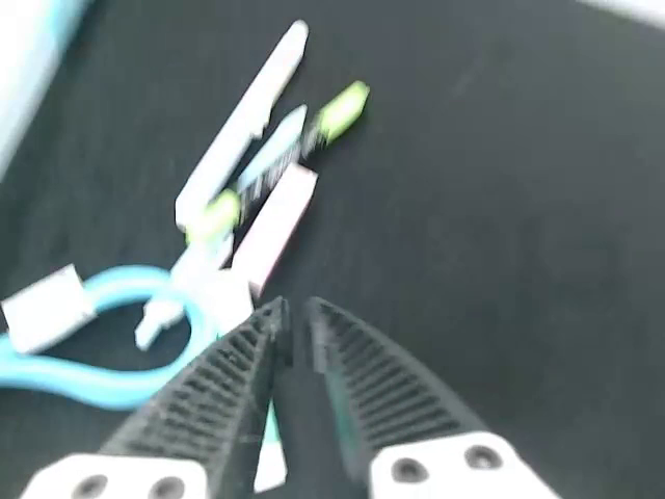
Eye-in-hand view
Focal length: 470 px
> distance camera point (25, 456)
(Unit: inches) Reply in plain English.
The camera sees point (25, 456) at a depth of 6.6 inches.
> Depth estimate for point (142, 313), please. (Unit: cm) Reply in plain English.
Point (142, 313) lies at roughly 19.8 centimeters from the camera.
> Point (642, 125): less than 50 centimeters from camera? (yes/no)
Yes
